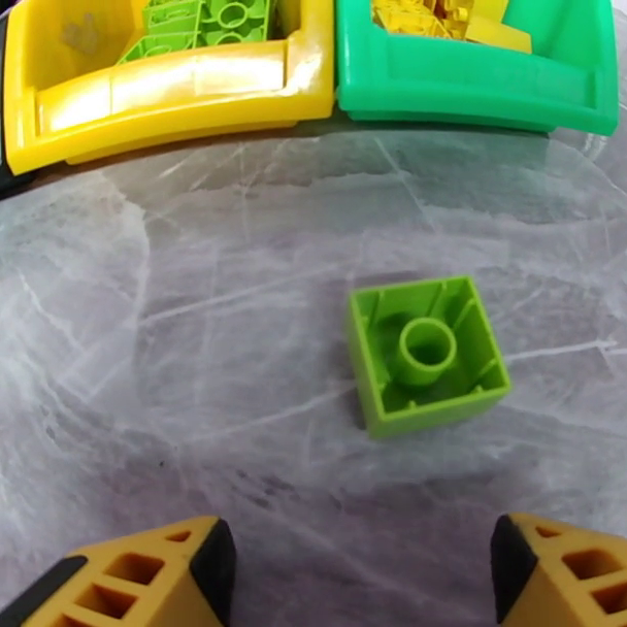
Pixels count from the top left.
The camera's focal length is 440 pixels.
**With fingertips that can travel 20 cm in a straight line, would the gripper manage to reach the yellow bin at pixel (171, 94)?
A: Yes B: No**
A

**Someone wants to drag the yellow bin at pixel (171, 94) to the green bin at pixel (471, 83). Do they drag it right or left in the picture?
A: right B: left**
A

**If we drive the gripper forward 6.7 cm, do the fingertips stop short of the point where they'd be even with the green bin at pixel (471, 83)?
A: Yes B: No**
A

